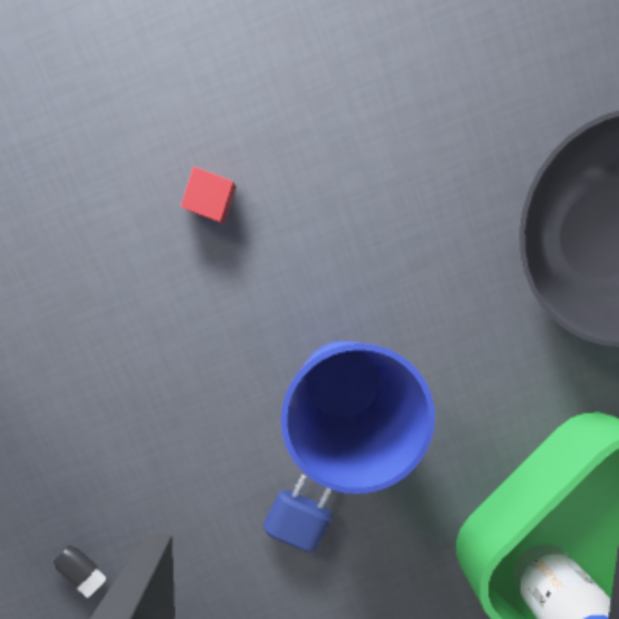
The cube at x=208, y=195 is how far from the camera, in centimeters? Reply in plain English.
In this image, the depth of the cube at x=208, y=195 is roughly 36.9 centimeters.
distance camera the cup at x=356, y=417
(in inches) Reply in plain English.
The distance between the lens and the cup at x=356, y=417 is 15.5 inches.
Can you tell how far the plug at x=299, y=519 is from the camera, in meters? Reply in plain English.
The distance between the lens and the plug at x=299, y=519 is 0.386 meters.
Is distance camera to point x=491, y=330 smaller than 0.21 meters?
No
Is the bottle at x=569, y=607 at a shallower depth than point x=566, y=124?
Yes
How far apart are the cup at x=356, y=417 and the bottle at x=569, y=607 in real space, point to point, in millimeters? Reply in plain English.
The Euclidean distance from the cup at x=356, y=417 to the bottle at x=569, y=607 measures 171 millimeters.
